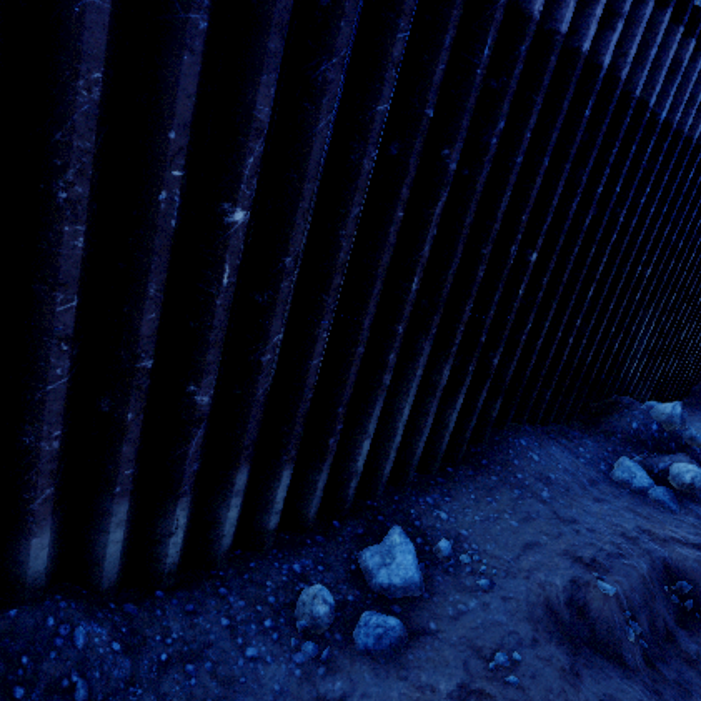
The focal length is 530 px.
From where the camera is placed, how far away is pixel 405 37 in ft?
11.9

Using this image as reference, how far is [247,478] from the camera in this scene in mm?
4467

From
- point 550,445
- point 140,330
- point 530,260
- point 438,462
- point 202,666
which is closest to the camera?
point 140,330

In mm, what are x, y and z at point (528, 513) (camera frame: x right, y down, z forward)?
(2029, 1866, 6417)

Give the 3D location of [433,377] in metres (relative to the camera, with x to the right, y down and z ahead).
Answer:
(0.88, 0.28, 5.89)

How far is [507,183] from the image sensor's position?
522 centimetres

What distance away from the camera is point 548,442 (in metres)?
7.86

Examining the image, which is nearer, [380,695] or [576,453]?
[380,695]

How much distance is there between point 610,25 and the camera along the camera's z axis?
537 cm

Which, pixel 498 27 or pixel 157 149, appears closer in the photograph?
pixel 157 149

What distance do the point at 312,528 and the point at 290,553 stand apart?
0.39 m

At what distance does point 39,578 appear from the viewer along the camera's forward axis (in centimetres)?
343

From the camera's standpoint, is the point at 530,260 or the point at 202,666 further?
the point at 530,260

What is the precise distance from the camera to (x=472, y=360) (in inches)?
244

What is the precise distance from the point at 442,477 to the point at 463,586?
158cm

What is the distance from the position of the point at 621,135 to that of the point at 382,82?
13.5 ft

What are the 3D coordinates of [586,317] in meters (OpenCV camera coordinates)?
(3.49, -0.52, 8.19)

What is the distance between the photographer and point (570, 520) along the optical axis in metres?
6.57

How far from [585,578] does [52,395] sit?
5280 mm

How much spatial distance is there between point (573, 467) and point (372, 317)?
15.0ft

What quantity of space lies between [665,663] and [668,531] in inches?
72.4

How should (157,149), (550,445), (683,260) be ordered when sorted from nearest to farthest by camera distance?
(157,149) → (550,445) → (683,260)

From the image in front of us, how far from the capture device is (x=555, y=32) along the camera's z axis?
188 inches
